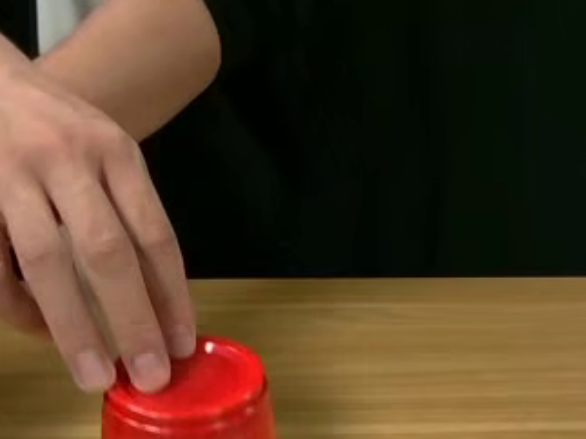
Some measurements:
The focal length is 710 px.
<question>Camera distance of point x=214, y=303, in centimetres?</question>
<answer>59.7 cm</answer>
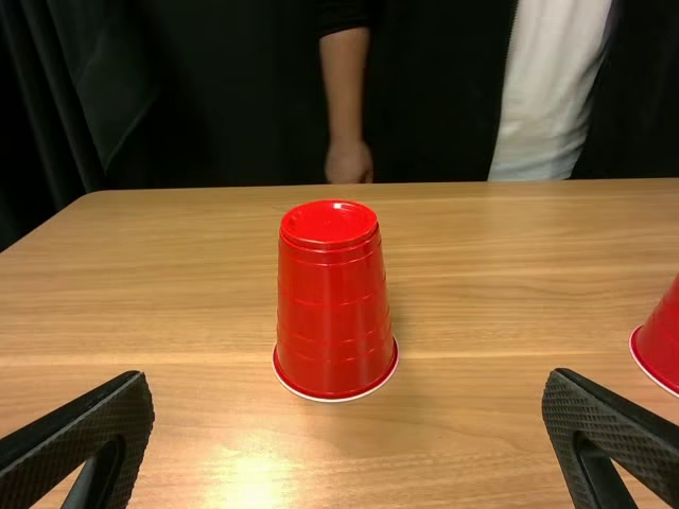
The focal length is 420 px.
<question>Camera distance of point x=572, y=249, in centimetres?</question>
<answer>44.0 cm</answer>
